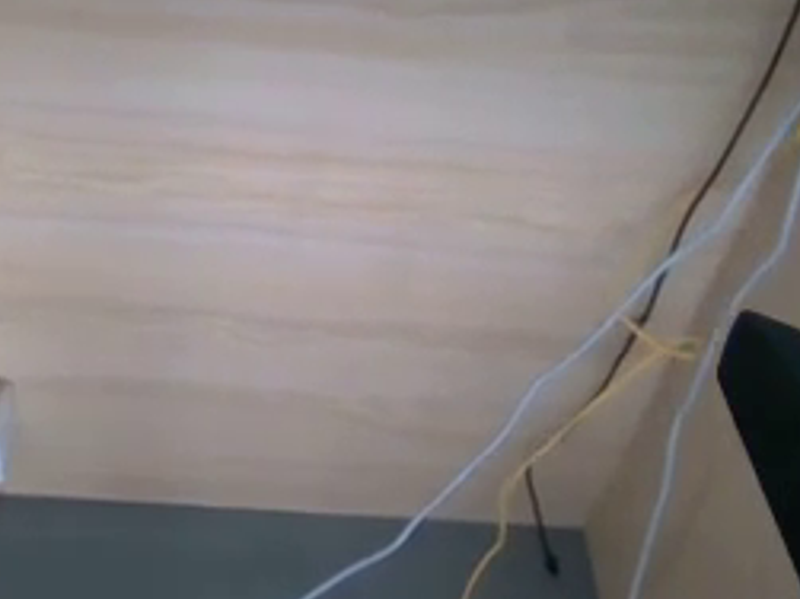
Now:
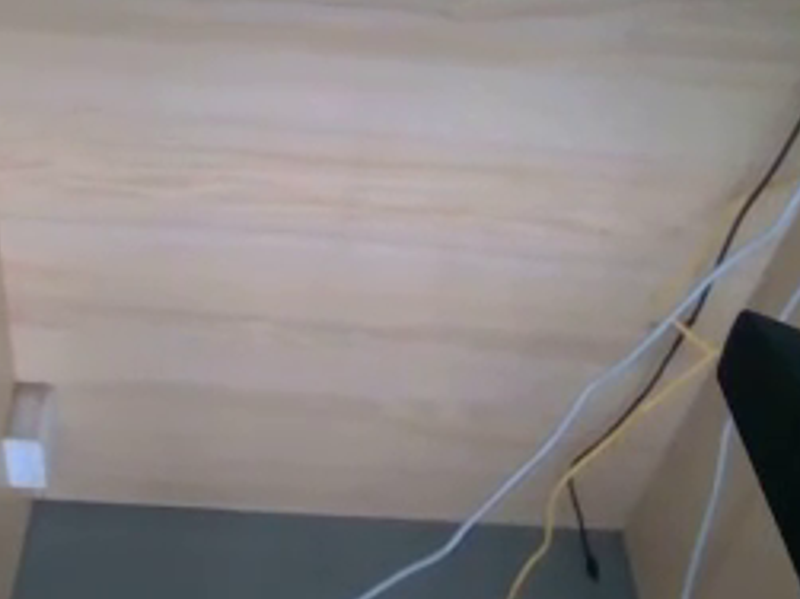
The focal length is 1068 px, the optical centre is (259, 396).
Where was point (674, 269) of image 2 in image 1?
[624, 265]
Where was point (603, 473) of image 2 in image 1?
[562, 469]
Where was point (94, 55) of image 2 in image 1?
[38, 49]
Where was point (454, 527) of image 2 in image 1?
[406, 522]
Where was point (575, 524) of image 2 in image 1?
[532, 520]
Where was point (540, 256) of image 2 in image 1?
[491, 252]
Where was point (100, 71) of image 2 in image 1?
[45, 65]
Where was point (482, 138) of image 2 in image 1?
[430, 134]
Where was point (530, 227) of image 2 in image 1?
[480, 223]
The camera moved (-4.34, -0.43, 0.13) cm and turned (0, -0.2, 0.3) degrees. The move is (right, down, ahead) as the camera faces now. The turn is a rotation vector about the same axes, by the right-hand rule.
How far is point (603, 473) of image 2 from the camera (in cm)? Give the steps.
Match in image 1: (562, 469)
Lens distortion: small
Corrected for the turn = (562, 469) rotated by (0, 0.2, -0.3) degrees = (566, 467)
Shift in x = 566 - 603 = -37 px
Pixels from centre = 566 - 259 = 307 px
Depth = (focal length · move right - pixels from centre · move ahead) / shift = (1068 · (-4.34) - 307 · 0.13) / (-37) = (-4635.12 - 39.91) / (-37) = -4675.03 / (-37) = 126.4 cm
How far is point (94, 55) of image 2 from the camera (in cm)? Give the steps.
Match in image 1: (38, 49)
Lens distortion: small
Corrected for the turn = (38, 49) rotated by (0, 0.2, -0.3) degrees = (40, 50)
Shift in x = 40 - 94 = -54 px
Pixels from centre = 40 - 259 = -219 px
Depth = (focal length · move right - pixels from centre · move ahead) / shift = (1068 · (-4.34) - (-219) · 0.13) / (-54) = (-4635.12 - (-28.47)) / (-54) = -4606.65 / (-54) = 85.3 cm
